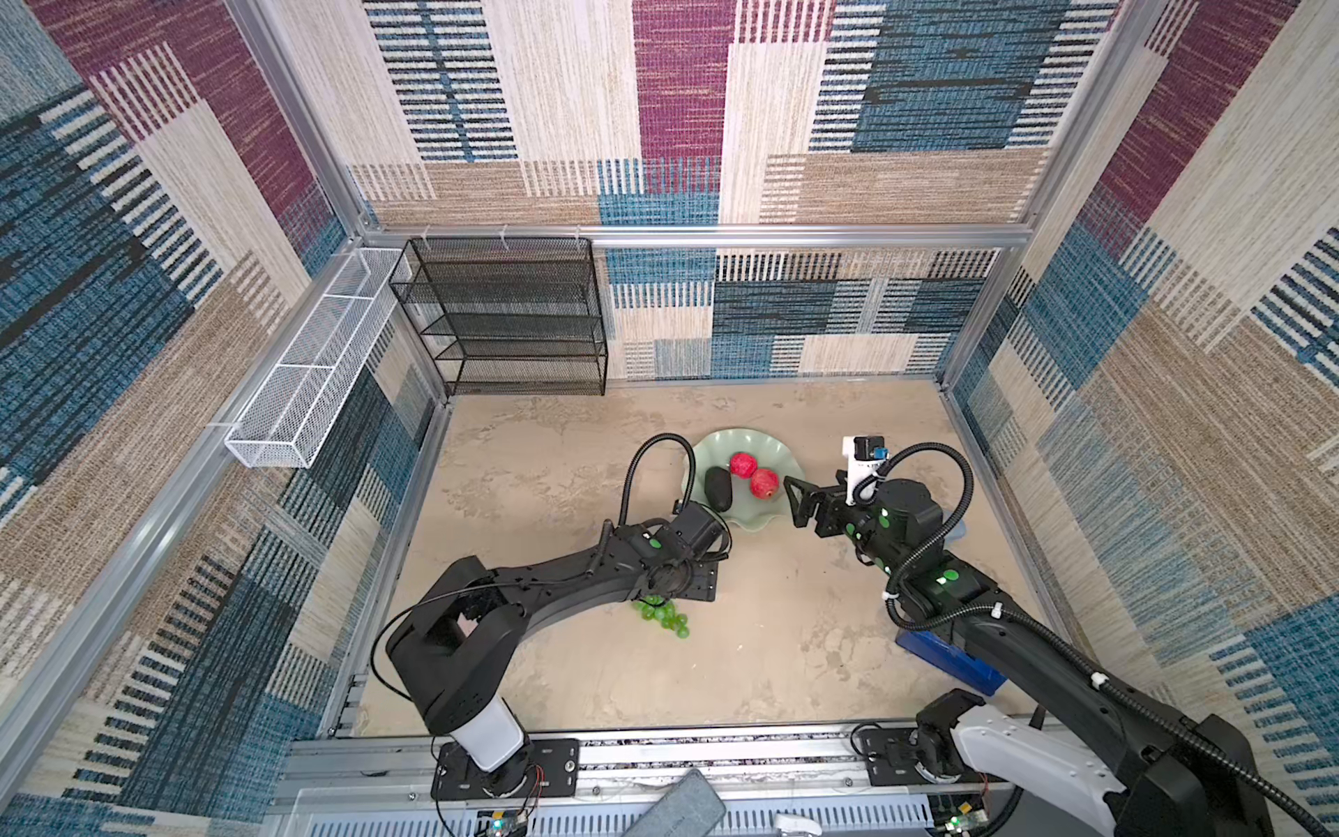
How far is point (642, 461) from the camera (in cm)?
75.9
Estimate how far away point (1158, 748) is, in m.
0.416
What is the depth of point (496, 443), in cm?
114.2
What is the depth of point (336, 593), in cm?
87.7
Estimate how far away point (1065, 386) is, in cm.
90.2
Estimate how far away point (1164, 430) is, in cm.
71.6
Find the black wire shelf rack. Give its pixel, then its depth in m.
(494, 316), 1.124 m
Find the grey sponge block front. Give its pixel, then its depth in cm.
(691, 808), 69.2 cm
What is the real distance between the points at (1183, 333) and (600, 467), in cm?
92.7
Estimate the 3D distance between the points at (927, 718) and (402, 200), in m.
1.133
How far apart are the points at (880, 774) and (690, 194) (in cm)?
94.7
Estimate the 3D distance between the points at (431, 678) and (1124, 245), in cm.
104.2
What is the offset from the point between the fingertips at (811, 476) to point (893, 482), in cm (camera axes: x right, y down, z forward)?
5.1, -0.8, -17.9
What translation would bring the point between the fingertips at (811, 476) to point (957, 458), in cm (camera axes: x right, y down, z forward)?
12.3, -3.6, -18.5
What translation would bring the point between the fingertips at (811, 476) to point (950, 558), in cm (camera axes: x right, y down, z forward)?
11.7, 8.2, -18.1
